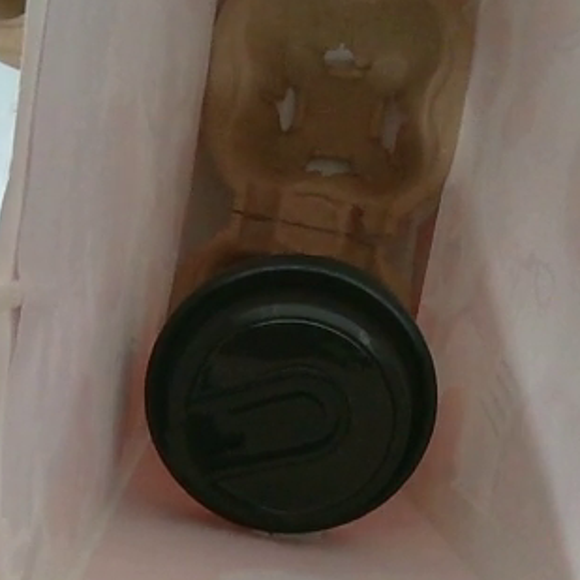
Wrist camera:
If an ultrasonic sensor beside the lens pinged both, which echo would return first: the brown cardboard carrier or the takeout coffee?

the takeout coffee

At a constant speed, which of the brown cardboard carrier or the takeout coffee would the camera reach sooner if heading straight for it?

the takeout coffee

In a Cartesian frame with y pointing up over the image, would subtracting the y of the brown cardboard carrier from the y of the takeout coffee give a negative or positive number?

negative

